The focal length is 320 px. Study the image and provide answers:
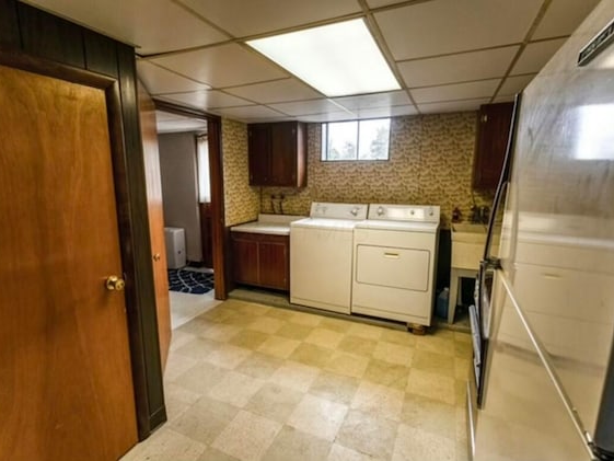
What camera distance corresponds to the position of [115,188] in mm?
1607

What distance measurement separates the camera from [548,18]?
1360 millimetres

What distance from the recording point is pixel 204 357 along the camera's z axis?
266 cm

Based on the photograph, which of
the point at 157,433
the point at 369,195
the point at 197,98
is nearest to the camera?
the point at 157,433

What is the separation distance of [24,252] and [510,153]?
1.97 meters

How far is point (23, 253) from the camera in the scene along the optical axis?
123cm

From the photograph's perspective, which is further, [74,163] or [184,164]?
[184,164]

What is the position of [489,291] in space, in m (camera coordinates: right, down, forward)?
(0.88, 0.30, 1.57)

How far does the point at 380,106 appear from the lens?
3005mm

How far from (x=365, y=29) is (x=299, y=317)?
274 centimetres

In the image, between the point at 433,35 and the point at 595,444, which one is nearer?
the point at 595,444

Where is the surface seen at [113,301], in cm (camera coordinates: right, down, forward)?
(-100, 37, 163)

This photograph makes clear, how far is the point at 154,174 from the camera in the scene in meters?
2.38

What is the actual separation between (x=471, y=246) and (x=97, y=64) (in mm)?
3073

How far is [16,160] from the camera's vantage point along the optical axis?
1.20 metres

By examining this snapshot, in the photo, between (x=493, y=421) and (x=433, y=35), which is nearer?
(x=493, y=421)

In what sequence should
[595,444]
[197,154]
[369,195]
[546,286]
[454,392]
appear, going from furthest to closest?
1. [197,154]
2. [369,195]
3. [454,392]
4. [546,286]
5. [595,444]

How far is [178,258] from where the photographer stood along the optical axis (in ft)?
16.7

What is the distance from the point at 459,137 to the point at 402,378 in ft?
8.10

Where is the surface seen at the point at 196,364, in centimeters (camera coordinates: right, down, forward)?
(-90, 108, 257)

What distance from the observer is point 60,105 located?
52.6 inches

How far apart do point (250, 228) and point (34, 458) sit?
2.81 metres

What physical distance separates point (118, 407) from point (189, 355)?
3.36ft
